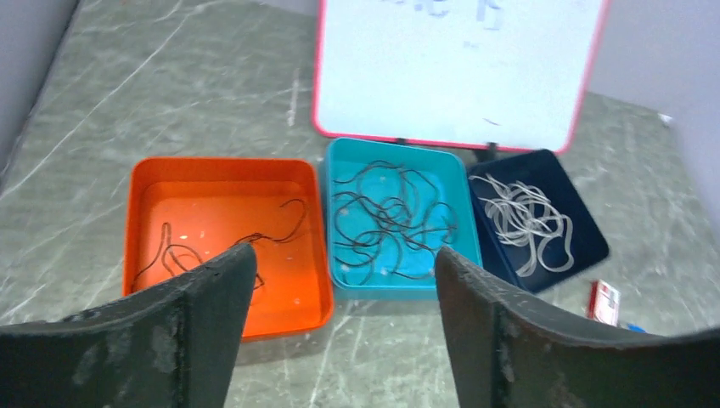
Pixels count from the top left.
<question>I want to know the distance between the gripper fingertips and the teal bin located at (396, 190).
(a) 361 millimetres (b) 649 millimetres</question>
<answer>a</answer>
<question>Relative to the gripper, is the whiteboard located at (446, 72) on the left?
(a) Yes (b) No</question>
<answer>b</answer>
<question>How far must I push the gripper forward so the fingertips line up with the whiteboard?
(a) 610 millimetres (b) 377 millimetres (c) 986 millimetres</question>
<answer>b</answer>
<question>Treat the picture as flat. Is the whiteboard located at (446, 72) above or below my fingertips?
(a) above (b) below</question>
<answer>a</answer>
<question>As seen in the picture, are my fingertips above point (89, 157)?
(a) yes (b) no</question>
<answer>b</answer>
